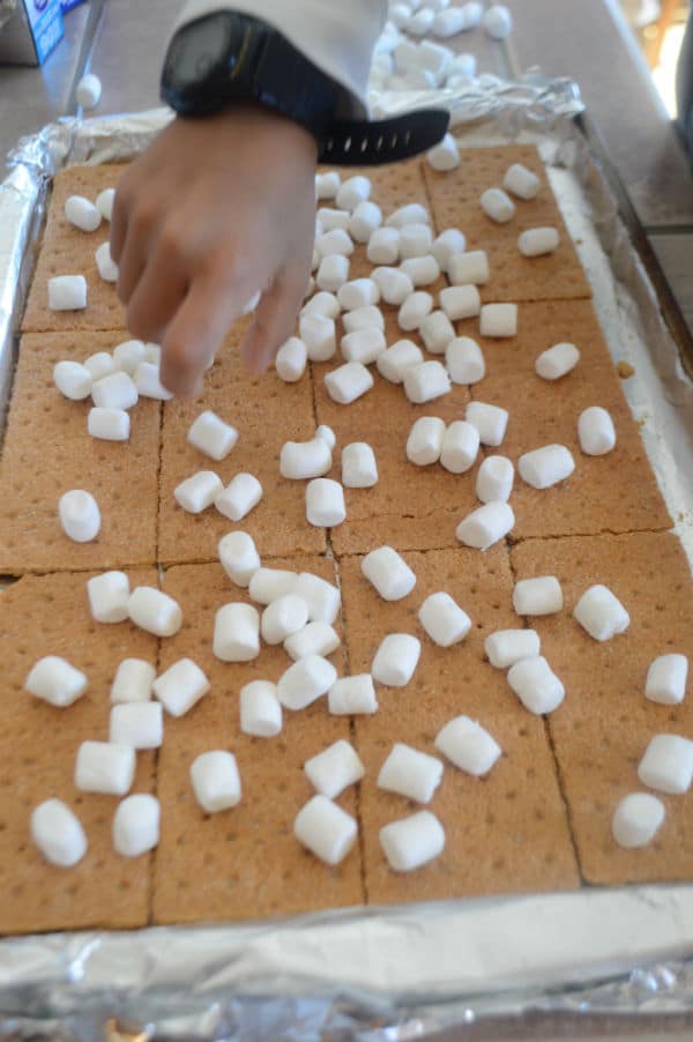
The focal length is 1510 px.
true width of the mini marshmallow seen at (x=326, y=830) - 0.015 m
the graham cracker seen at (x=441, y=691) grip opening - 0.052 m
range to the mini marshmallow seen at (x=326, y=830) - 0.411 m
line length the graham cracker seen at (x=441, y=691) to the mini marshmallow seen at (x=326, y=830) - 0.059 m
